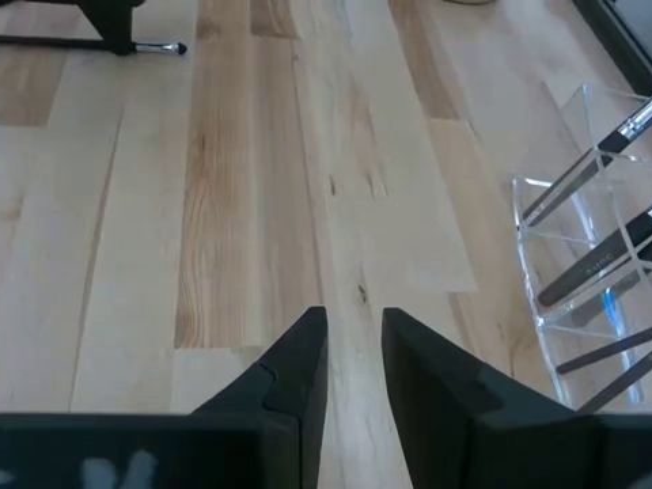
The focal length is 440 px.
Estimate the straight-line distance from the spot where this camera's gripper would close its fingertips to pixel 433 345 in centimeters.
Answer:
3.0

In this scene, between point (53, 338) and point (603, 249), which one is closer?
point (53, 338)

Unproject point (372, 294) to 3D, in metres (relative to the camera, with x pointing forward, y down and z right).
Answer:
(0.253, 0.028, 0.026)

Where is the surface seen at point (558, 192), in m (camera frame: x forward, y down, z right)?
(0.282, -0.033, 0.147)

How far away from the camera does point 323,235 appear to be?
10.52 inches

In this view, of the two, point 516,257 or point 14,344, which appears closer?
point 14,344

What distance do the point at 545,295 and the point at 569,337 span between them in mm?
27

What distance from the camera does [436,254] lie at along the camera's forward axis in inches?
10.88

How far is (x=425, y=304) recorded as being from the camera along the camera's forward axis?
256mm

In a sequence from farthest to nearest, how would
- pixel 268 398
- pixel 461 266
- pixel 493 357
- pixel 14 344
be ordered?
pixel 461 266 → pixel 493 357 → pixel 14 344 → pixel 268 398

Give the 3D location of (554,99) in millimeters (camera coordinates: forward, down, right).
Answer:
(390, -126, 200)

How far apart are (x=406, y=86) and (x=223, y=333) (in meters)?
0.250

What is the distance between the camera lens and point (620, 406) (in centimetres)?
24.6

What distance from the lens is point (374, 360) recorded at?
0.762 feet

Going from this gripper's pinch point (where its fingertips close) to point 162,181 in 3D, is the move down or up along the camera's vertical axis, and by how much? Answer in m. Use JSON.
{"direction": "up", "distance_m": 0.057}

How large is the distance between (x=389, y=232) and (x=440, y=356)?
20.3 centimetres

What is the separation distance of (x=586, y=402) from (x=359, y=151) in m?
0.204

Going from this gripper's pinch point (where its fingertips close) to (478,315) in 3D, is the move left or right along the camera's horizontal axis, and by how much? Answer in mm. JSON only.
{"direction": "right", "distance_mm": 82}

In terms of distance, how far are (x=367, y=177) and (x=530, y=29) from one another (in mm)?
285

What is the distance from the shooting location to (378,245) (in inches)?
10.68

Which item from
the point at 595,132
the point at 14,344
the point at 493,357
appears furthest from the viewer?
the point at 595,132

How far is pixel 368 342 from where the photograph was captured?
0.776 ft

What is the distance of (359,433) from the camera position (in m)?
0.211

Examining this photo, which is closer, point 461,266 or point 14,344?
point 14,344

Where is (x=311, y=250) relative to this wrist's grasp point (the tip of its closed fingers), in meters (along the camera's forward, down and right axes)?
(0.151, -0.015, -0.015)

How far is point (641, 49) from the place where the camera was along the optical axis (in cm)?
43.3

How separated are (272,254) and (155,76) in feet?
0.543
